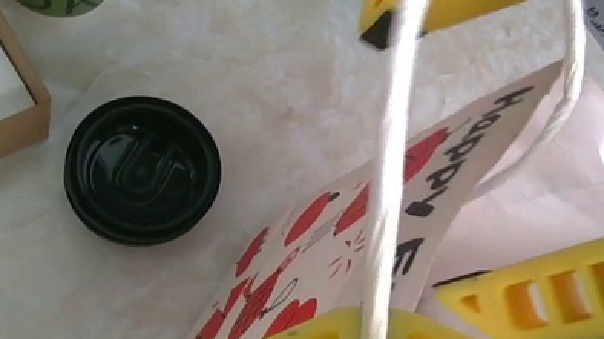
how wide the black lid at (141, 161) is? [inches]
roughly 3.5 inches

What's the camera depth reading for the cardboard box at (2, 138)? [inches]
roughly 13.1 inches

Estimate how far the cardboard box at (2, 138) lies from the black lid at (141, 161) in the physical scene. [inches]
roughly 3.0 inches

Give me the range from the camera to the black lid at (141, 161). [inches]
roughly 14.7 inches

